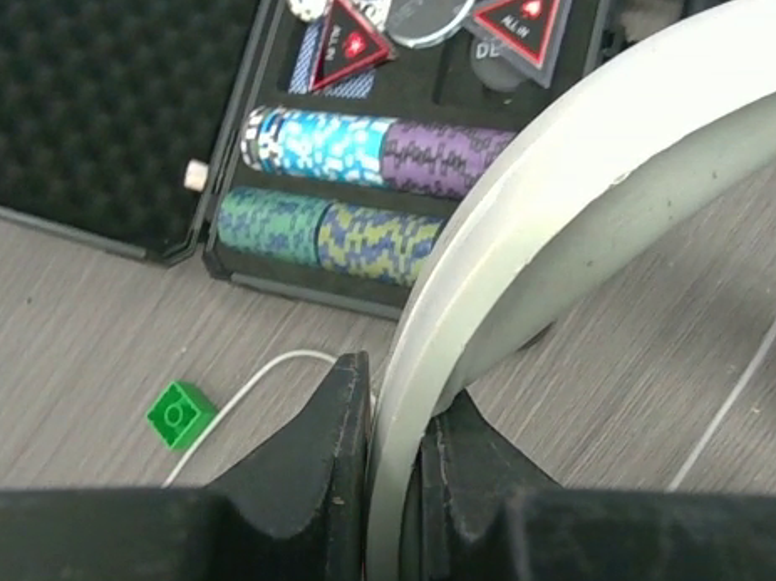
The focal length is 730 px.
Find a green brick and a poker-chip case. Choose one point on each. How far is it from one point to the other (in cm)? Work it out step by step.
Green brick: at (181, 414), depth ≈ 45.7 cm
Poker-chip case: at (64, 39), depth ≈ 43.3 cm
Difference across the image ≈ 23.8 cm
Depth difference = 45.7 − 43.3 = 2.4 cm
Distance = √(difference across the image² + depth difference²) = √(23.8² + 2.4²) = 23.9 cm
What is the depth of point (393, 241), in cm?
37.6
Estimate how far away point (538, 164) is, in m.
0.092
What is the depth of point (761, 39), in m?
0.086
